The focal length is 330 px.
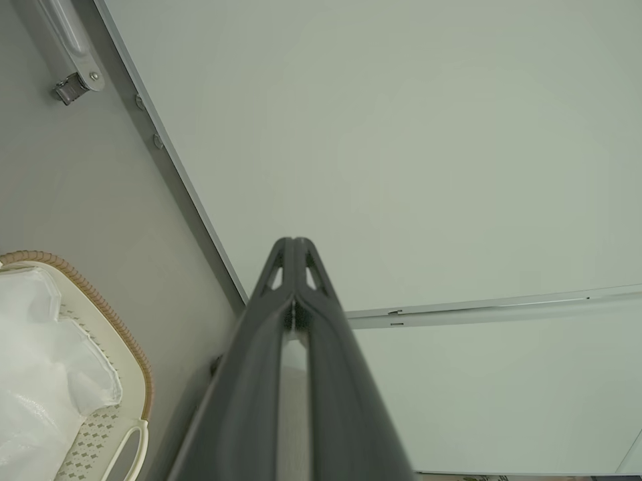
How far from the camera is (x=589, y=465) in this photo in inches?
51.85

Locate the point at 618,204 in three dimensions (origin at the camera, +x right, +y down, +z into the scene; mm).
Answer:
(573, -71, 668)

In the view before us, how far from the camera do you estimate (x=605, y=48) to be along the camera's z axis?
51.1 cm

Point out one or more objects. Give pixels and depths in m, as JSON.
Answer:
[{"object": "basket", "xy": [114, 333], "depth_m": 0.402}]

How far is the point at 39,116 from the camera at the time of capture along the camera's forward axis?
455mm

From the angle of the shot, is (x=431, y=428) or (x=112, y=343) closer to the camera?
(x=112, y=343)

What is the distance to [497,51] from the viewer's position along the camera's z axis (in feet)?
1.731

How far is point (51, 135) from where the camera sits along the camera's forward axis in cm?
47.3

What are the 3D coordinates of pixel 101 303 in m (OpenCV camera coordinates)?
(-0.269, 0.079, 0.375)

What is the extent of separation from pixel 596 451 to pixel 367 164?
1.420 meters

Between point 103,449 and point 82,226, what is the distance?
1.138 feet

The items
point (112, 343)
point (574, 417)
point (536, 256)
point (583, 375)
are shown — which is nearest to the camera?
point (112, 343)

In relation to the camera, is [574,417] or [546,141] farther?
[574,417]

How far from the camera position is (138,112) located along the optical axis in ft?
2.239

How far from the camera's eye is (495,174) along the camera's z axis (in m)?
0.656

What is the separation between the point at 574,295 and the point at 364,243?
1.686ft

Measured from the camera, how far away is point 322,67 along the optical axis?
0.561 metres

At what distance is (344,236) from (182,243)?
15.75 inches
